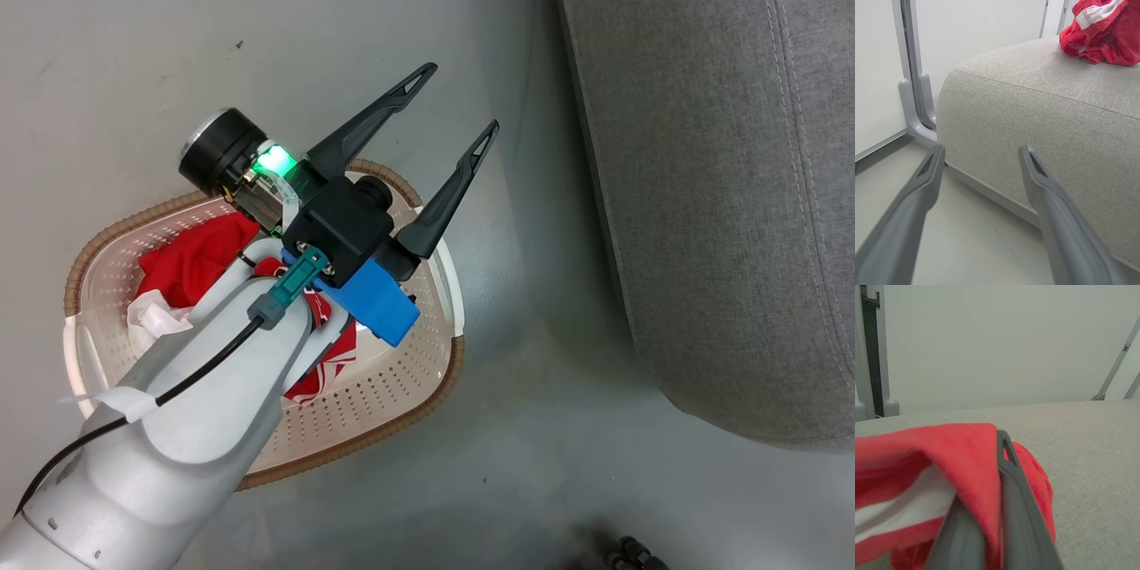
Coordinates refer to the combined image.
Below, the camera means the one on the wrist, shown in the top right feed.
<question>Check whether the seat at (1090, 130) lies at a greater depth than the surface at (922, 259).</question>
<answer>no</answer>
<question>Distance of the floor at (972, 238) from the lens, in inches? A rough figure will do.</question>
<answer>17 inches</answer>
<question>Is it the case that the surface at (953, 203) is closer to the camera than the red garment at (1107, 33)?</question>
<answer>no</answer>
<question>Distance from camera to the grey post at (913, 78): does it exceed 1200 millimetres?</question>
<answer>no</answer>
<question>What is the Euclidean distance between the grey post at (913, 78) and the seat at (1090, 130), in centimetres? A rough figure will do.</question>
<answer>55 centimetres</answer>
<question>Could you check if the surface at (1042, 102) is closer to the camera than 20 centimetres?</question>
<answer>no</answer>
